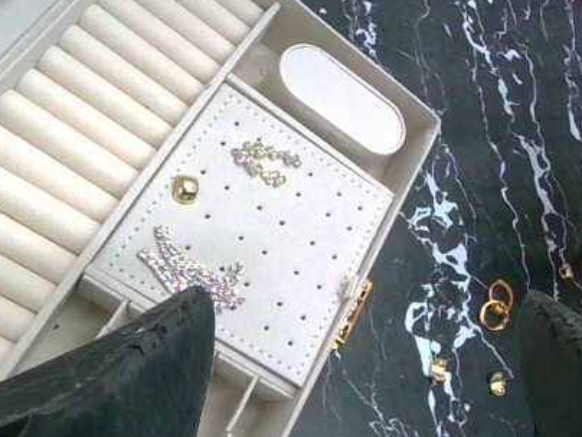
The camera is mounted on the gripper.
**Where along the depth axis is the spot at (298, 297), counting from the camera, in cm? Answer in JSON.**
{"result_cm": 27.1}

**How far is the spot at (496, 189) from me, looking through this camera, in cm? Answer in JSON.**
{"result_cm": 43.4}

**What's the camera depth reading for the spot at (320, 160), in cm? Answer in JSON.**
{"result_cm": 29.5}

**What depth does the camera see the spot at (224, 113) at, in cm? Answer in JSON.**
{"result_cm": 28.5}

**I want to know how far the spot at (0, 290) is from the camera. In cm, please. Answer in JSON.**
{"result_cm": 24.2}

